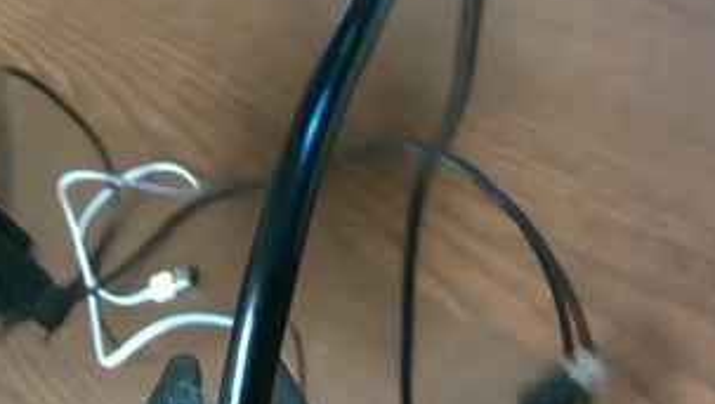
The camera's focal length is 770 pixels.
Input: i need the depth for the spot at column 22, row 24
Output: The spot at column 22, row 24 sits about 63.5 cm away.
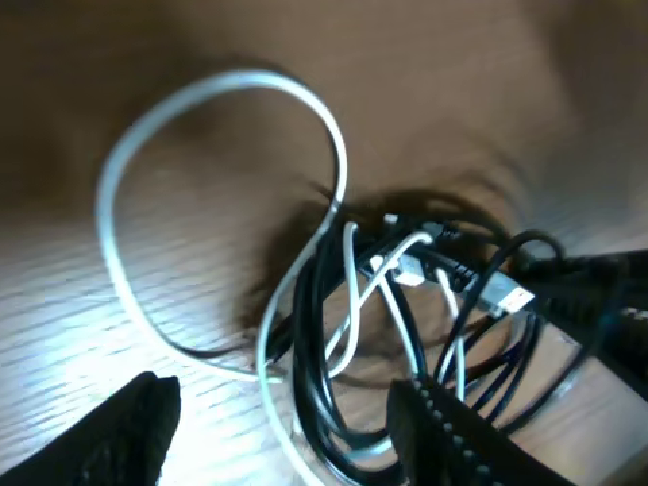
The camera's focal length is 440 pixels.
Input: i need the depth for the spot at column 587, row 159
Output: The spot at column 587, row 159 sits about 24.4 cm away.
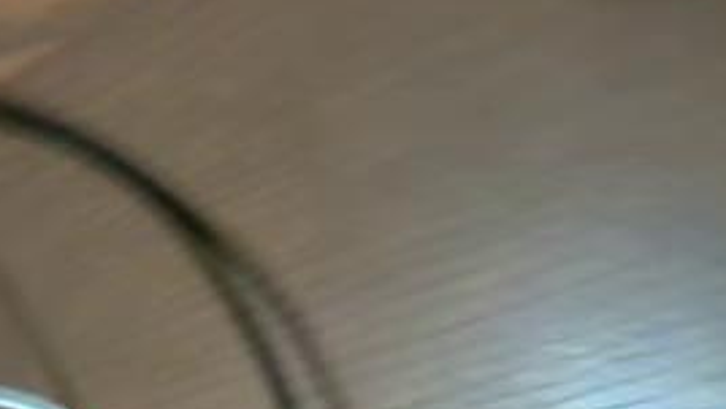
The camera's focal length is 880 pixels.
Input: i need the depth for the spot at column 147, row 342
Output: The spot at column 147, row 342 sits about 25.3 cm away.
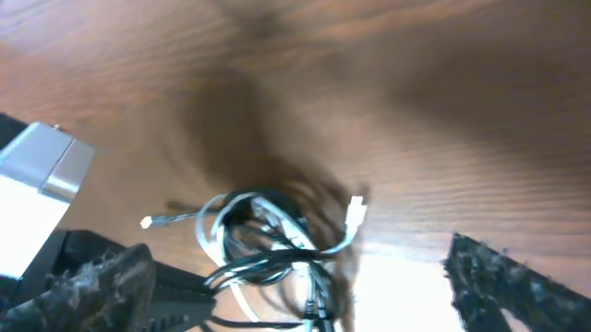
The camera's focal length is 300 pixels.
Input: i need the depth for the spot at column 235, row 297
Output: The spot at column 235, row 297 sits about 27.0 cm away.
